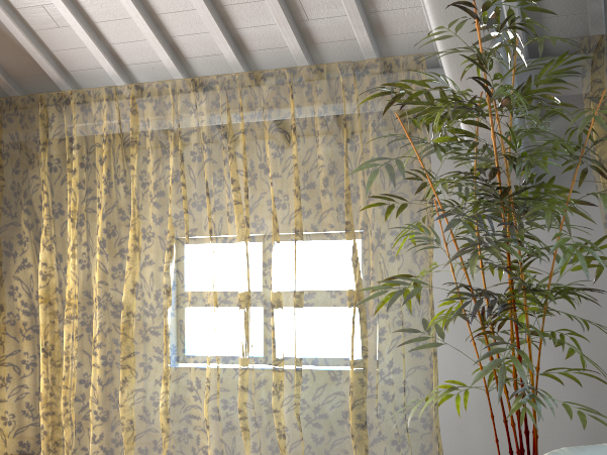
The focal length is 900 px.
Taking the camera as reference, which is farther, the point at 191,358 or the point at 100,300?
the point at 100,300

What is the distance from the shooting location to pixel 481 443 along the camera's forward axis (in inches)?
226

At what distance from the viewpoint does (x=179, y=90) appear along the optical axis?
14.2 meters

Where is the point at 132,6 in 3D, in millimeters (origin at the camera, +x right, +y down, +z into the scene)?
(-996, -1291, 5191)

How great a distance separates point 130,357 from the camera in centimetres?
2200

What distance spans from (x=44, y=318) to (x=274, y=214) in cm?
791

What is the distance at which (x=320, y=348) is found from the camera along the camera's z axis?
13.1 meters

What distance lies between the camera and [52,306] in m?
23.5

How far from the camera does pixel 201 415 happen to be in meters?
13.4

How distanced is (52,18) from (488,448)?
3836 millimetres

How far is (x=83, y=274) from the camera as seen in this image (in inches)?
596

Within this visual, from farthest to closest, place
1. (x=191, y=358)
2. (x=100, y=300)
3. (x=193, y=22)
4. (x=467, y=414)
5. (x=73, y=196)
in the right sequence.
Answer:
(x=73, y=196) → (x=100, y=300) → (x=191, y=358) → (x=467, y=414) → (x=193, y=22)

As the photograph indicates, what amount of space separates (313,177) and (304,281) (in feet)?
5.17

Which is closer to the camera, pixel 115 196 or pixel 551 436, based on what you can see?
pixel 551 436

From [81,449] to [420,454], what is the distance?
5958mm

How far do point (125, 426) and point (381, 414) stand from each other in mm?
10815

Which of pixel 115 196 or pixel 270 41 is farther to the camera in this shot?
pixel 115 196

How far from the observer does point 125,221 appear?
594 inches

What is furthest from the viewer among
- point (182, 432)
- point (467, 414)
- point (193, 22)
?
point (182, 432)

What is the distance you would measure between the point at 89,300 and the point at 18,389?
203 cm

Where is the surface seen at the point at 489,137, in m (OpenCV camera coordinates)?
(1.04, -0.50, 4.98)

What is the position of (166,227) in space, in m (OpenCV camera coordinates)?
(-2.26, 0.00, 14.70)

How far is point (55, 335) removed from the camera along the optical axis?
22.7m
